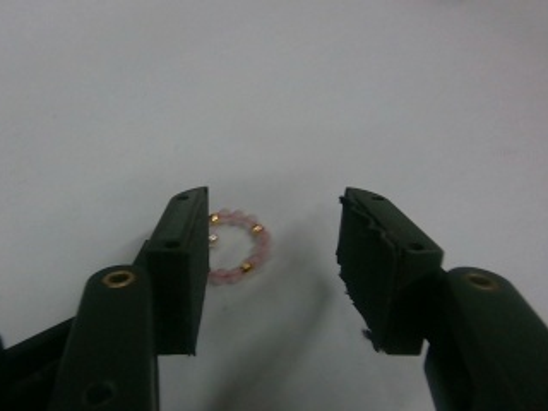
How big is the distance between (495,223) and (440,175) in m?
0.024

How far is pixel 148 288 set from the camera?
65mm

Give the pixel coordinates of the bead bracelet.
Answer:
(237,245)

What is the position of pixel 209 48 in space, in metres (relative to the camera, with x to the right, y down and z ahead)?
(-0.030, -0.072, 0.169)

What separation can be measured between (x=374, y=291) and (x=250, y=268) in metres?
0.044

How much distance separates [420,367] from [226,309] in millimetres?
56

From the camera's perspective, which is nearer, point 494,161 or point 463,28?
point 494,161

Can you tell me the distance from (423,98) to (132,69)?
0.126 m

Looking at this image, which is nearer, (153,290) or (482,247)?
(153,290)

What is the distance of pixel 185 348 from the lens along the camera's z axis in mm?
74

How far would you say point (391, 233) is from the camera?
78 mm

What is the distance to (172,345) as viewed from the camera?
74mm

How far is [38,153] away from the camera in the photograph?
5.11 inches

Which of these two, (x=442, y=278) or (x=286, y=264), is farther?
(x=286, y=264)

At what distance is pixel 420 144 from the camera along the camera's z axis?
0.150m

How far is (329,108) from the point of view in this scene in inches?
6.14

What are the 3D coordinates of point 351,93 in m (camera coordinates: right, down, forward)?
(0.033, -0.048, 0.162)

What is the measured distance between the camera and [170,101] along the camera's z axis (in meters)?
0.149
